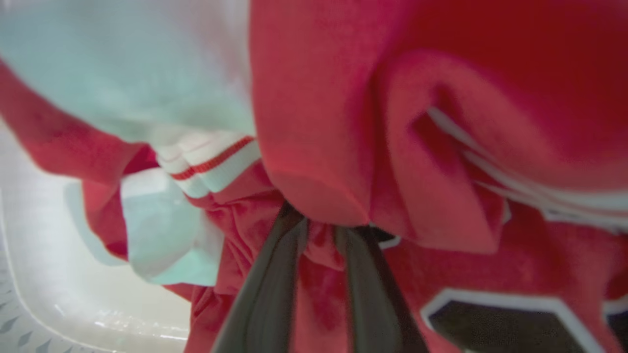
Not the pixel distance, the real one: how far is the point at (x=162, y=293) from the point at (x=117, y=328)?
A. 5.8 centimeters
B. 2.8 centimeters

B

How far off is the point at (x=167, y=297) from whoever took this picture?
A. 22.6 centimeters
B. 12.8 centimeters
C. 39.9 centimeters

B

Distance of the point at (x=162, y=293) from the lens?
A. 6.9 centimeters
B. 12.7 centimeters

B

Compute the depth of the point at (x=117, y=328) in camera coordinates.
A. 8.3 centimeters
B. 12.0 centimeters

B

